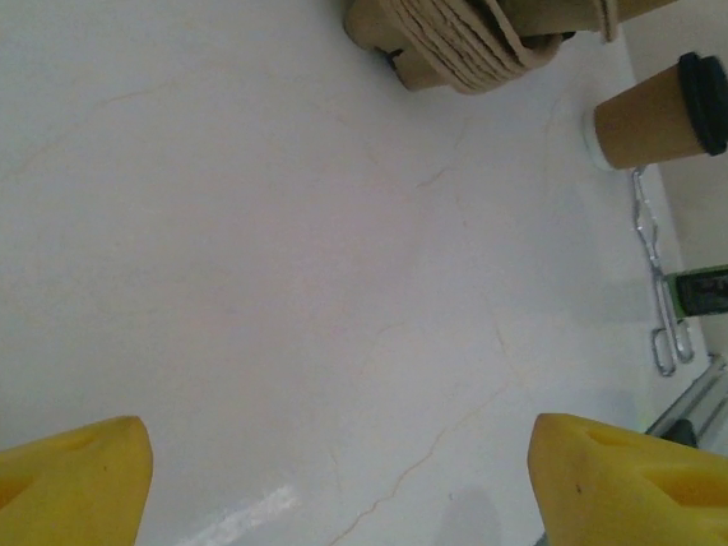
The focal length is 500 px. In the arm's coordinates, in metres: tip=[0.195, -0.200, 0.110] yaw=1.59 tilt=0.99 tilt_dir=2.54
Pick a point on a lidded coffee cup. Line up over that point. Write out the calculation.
Lidded coffee cup: at (655, 119)
Spot straight below the gripper: (141, 429)
Offset right in the picture ≈ 0.379 m
Offset up in the picture ≈ 0.237 m
Picture right, in the arm's axes = (cos(yaw), sin(yaw)) = (cos(1.59), sin(1.59)) = (-0.019, 1.000)
Picture up, in the arm's axes = (-sin(yaw), cos(yaw)) = (-1.000, -0.019)
Move = offset right × picture right + offset up × picture up = 0.379 × (-0.019, 1.000) + 0.237 × (-1.000, -0.019) = (-0.244, 0.374) m
Target = tip + move = (0.195, -0.200) + (-0.244, 0.374) = (-0.049, 0.174) m
Length of the move = √((-0.244)² + 0.374²) = 0.447 m
Already lined up (within 0.02 m)? 0.447 ≥ 0.02, so no
